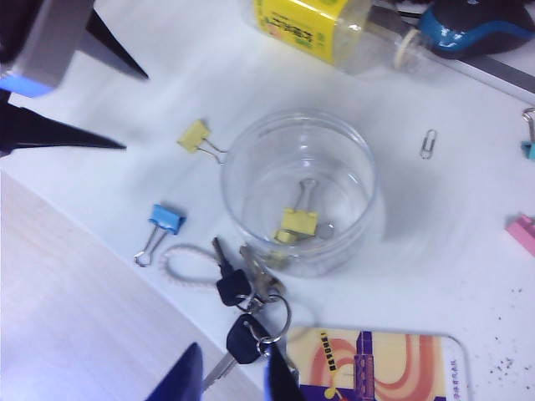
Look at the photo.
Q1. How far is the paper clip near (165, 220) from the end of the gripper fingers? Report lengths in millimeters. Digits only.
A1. 217

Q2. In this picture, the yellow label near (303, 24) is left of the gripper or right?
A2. right

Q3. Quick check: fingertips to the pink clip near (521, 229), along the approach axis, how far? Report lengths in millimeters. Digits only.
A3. 150

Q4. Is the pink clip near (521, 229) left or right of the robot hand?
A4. right

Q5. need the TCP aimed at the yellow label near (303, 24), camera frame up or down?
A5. up

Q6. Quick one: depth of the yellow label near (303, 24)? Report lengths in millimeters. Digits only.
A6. 319

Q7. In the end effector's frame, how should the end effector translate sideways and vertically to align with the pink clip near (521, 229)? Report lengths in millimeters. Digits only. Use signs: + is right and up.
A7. [174, -70]

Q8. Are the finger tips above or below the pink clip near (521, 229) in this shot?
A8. below

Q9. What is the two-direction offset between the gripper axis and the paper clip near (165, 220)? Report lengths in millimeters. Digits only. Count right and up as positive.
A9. [-78, -89]

